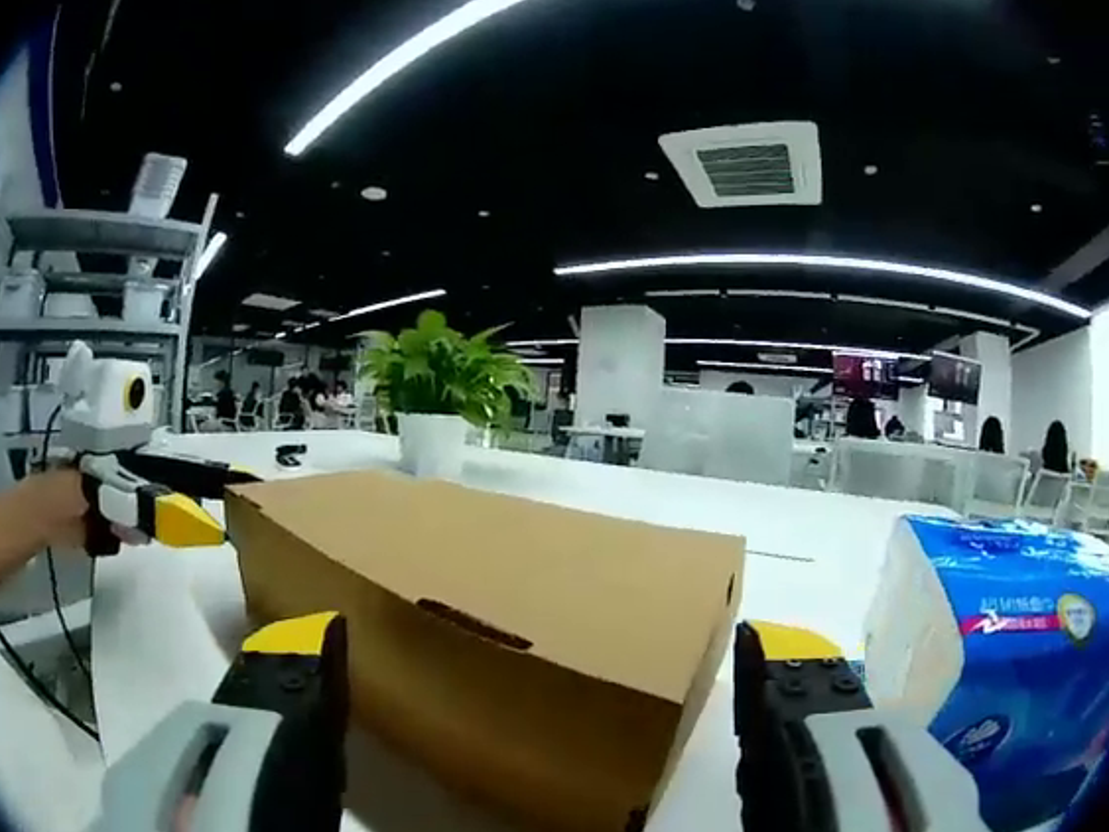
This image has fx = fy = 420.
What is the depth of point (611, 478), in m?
0.988
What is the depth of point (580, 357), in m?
5.187
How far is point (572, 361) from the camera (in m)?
5.276
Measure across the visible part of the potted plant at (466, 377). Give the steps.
Actual size ≈ 27.8 cm
Edges: (391, 413), (512, 355)
Size in pixels = √((512 − 391)² + (413 − 355)²) = 134 px
